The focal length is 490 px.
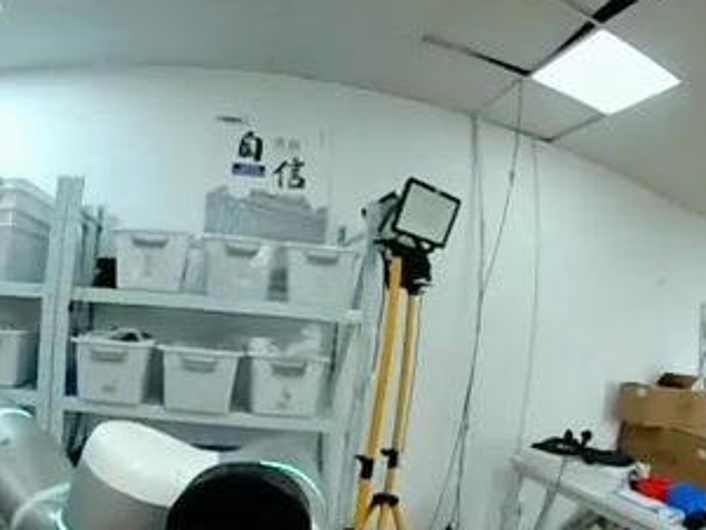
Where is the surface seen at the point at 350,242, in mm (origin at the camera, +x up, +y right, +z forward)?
(104, -9, 2316)

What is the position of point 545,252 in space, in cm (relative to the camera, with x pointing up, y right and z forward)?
(12.5, 120.0, 291.9)

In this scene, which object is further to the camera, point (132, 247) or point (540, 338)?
point (540, 338)

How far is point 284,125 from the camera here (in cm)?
249.1

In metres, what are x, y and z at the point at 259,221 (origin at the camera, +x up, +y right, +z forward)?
(0.213, -0.444, 2.363)

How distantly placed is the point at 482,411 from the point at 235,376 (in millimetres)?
1514

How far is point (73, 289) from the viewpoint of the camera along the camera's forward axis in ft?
5.280

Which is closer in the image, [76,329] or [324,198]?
[76,329]

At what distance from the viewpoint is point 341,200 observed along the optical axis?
252.5 cm

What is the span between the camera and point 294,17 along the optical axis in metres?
2.029

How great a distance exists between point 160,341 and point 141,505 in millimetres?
1890

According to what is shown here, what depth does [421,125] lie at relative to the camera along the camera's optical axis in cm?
274.2

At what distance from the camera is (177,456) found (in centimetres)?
34.2

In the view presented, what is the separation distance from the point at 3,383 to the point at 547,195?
310.2cm

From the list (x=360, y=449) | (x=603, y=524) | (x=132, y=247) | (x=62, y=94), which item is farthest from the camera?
(x=603, y=524)

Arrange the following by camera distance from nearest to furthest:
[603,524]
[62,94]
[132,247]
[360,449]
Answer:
[132,247] → [360,449] → [62,94] → [603,524]

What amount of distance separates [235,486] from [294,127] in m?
2.462

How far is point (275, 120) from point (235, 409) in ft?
4.865

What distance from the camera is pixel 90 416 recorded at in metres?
1.983

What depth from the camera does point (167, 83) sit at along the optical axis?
7.671ft

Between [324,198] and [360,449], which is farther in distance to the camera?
[324,198]

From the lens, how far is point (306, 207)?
96.42 inches

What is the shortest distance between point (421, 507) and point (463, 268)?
4.306 feet
